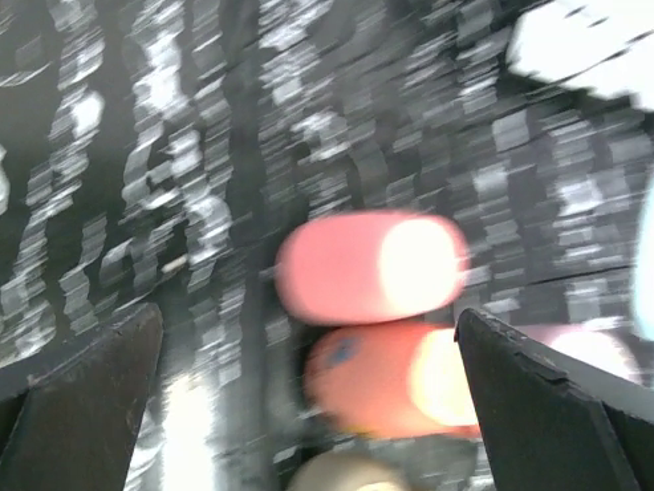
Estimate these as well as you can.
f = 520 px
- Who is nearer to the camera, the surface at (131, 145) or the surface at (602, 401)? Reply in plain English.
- The surface at (602, 401), it seems.
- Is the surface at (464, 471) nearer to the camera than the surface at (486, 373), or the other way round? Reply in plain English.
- Closer: the surface at (486, 373)
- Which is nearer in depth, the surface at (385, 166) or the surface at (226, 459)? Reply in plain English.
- Closer: the surface at (226, 459)
